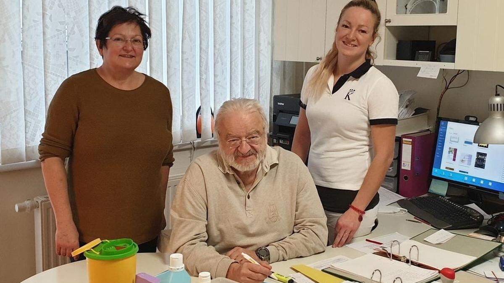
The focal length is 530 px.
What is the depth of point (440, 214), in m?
2.318
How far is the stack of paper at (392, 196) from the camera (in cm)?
262.1
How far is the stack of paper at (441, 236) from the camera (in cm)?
200.6
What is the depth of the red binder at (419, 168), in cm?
266.4
